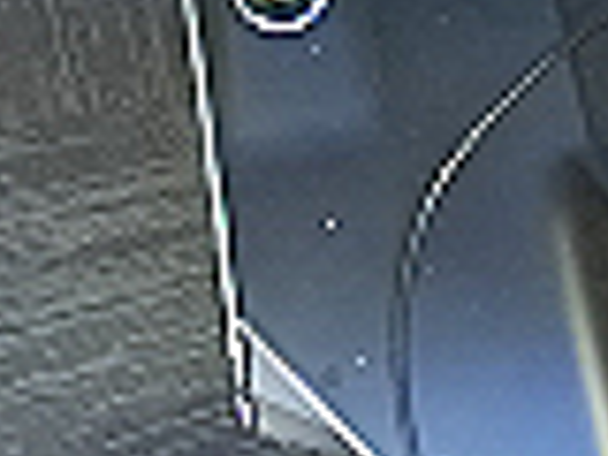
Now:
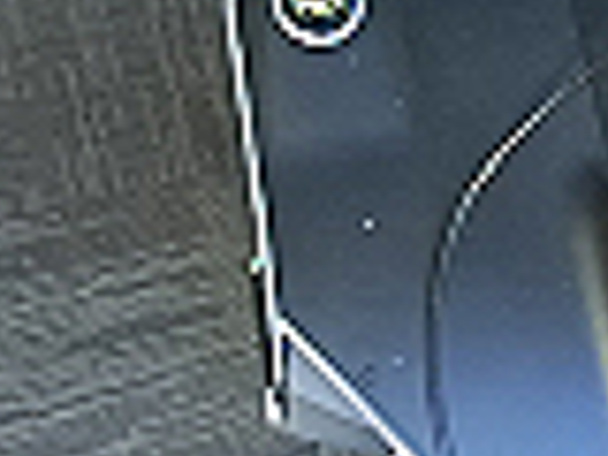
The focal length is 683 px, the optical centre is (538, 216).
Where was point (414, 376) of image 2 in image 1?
[379, 379]
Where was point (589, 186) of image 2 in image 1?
[568, 178]
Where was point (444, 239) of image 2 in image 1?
[411, 238]
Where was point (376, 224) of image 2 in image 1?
[338, 223]
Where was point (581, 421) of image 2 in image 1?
[557, 428]
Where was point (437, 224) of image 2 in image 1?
[403, 221]
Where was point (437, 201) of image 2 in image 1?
[403, 197]
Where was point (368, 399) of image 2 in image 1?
[331, 405]
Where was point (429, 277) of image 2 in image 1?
[395, 277]
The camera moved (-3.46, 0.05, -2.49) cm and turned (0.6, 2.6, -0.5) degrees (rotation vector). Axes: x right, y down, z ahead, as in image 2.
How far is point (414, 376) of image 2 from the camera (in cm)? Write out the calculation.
Same point in image 1: (379, 379)
Lens distortion: small
Without the rotation = (379, 379) rotated by (-0.6, -2.6, 0.5) degrees = (344, 387)
Disparity in x = 344 - 414 = -70 px
Pixels from centre = 344 - 538 = -194 px
Depth = (focal length * move right - pixels from centre * move ahead) / disparity = (683 * (-3.46) - (-194) * (-2.49)) / (-70) = (-2363.18 - 483.06) / (-70) = -2846.24 / (-70) = 40.7 cm
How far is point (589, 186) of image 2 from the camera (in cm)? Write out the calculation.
Same point in image 1: (568, 178)
Lens distortion: small
Without the rotation = (568, 178) rotated by (-0.6, -2.6, 0.5) degrees = (537, 185)
Disparity in x = 537 - 589 = -52 px
Pixels from centre = 537 - 538 = -1 px
Depth = (focal length * move right - pixels from centre * move ahead) / disparity = (683 * (-3.46) - (-1) * (-2.49)) / (-52) = (-2363.18 - 2.49) / (-52) = -2365.67 / (-52) = 45.5 cm
